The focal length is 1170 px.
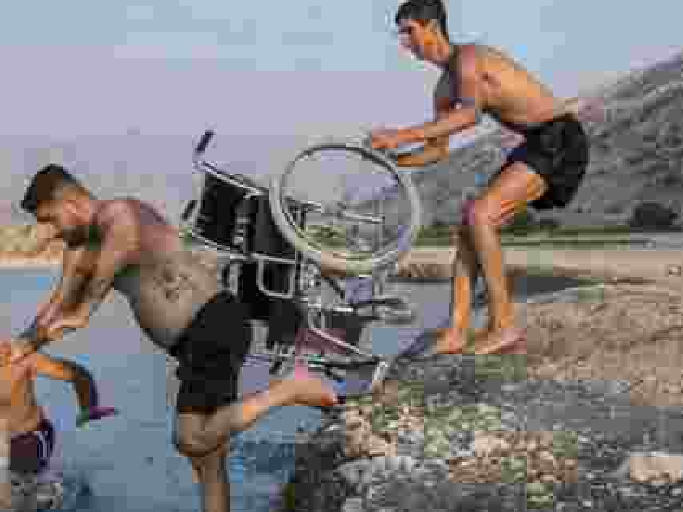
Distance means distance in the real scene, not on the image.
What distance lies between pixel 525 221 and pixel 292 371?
155 ft

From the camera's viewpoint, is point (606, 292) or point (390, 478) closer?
point (390, 478)

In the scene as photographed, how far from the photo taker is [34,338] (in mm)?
6747

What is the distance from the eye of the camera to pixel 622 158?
2444 inches

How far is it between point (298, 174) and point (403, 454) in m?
1.93

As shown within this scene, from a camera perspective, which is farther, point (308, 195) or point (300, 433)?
point (300, 433)

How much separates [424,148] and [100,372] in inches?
490

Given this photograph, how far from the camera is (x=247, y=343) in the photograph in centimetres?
711

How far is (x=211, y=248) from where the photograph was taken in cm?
747

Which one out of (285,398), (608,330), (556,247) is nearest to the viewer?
(285,398)

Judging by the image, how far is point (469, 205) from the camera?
8355mm

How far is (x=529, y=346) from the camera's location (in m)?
8.68

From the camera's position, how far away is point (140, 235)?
270 inches

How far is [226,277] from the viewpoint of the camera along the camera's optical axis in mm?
7662

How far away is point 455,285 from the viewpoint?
8866 millimetres

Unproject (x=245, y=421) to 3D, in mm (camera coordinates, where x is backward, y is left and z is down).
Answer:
(-6986, 576, 988)

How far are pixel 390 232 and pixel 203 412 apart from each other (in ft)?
5.77

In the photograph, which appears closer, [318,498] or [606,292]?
[318,498]

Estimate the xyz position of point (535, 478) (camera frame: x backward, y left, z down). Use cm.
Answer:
(-575, -94, 108)

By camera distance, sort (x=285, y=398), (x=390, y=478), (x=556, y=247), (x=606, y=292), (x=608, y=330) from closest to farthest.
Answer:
(x=390, y=478)
(x=285, y=398)
(x=608, y=330)
(x=606, y=292)
(x=556, y=247)

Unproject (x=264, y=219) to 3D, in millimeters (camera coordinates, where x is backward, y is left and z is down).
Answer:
(-7461, 492, -230)

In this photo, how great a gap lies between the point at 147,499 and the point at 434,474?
4.06 meters

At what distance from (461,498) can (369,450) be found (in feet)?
3.57
